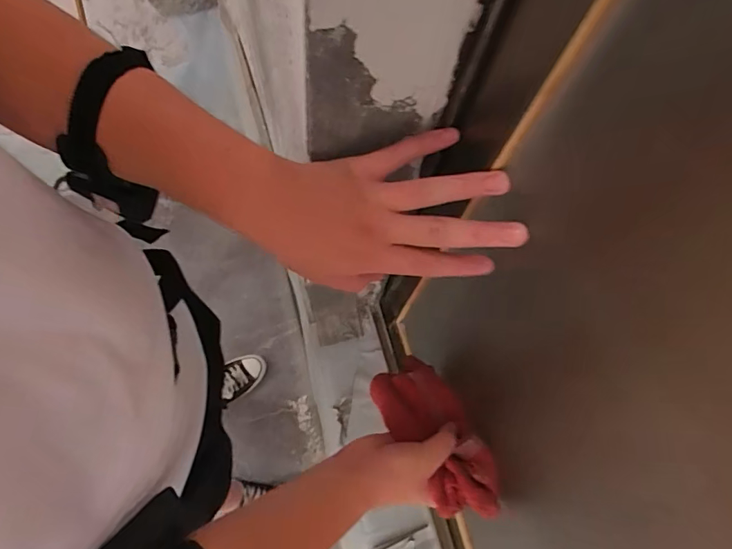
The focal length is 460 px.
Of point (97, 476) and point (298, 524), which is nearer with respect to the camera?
point (97, 476)

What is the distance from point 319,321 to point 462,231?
51.6 cm

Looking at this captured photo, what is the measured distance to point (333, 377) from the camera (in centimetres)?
150.5

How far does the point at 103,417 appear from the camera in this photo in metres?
0.294

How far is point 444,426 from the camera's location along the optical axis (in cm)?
51.5

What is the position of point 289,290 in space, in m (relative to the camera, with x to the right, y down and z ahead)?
(-0.273, 0.057, 1.616)

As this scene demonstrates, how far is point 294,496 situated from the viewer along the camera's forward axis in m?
0.428

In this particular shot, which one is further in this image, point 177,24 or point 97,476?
point 177,24

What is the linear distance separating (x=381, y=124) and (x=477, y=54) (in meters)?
0.086

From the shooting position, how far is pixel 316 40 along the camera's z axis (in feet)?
0.864

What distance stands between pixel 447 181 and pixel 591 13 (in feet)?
0.445

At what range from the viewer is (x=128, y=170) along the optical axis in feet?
1.075

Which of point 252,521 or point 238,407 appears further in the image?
point 238,407

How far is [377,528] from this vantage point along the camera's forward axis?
28.08 inches

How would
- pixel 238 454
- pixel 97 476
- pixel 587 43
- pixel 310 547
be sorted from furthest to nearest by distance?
pixel 238 454
pixel 310 547
pixel 97 476
pixel 587 43

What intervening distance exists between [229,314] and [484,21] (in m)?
1.458

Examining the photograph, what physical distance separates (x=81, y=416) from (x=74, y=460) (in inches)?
1.00

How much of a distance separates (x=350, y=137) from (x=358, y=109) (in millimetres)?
33

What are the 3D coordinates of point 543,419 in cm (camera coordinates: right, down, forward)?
(26.9, 22.1, 73.0)

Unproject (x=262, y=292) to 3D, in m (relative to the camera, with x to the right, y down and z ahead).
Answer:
(-0.370, 0.062, 1.617)

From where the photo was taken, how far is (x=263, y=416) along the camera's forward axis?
1.485 m

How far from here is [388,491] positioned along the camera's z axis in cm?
45.2

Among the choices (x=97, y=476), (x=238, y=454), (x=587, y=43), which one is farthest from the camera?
(x=238, y=454)
